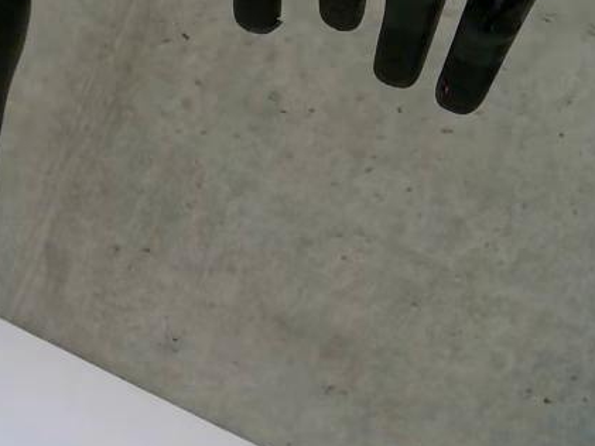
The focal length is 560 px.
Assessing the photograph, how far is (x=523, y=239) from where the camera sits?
26.13 inches

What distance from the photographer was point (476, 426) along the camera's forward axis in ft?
2.268

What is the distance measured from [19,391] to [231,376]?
9.80 inches

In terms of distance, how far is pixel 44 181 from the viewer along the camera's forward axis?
0.673 meters

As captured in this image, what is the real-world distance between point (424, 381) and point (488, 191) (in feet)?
0.778

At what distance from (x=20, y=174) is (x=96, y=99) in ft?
0.457

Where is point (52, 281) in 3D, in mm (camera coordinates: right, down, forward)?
(-314, 76, 687)

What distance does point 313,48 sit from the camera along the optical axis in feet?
2.126

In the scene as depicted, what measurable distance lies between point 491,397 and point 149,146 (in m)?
0.508

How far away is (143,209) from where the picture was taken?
674 mm

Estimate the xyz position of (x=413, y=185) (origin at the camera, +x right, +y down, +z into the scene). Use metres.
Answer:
(0.132, -0.043, 0.661)

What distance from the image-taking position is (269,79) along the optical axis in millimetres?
653

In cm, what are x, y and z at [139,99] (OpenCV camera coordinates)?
(-19.2, -15.0, 66.0)

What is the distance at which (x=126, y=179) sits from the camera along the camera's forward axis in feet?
2.200

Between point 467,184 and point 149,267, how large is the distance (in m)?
0.391

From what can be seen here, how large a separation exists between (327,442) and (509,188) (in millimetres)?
374

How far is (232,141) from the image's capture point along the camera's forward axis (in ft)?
2.173

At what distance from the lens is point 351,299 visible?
2.227 ft
